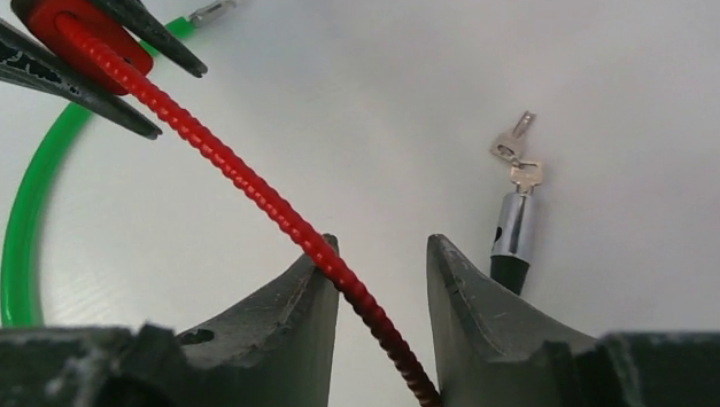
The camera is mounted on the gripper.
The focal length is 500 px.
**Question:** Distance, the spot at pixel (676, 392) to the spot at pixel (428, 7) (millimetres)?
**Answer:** About 349 millimetres.

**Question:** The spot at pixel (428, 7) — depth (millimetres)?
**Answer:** About 344 millimetres.

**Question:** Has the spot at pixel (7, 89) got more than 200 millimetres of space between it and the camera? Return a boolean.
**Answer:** True

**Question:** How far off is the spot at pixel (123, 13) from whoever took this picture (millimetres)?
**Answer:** About 143 millimetres.

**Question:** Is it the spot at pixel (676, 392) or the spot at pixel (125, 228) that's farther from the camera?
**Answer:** The spot at pixel (125, 228).

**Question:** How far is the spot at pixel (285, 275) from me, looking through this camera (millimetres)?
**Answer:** About 111 millimetres.

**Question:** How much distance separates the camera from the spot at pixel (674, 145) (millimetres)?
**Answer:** About 308 millimetres.

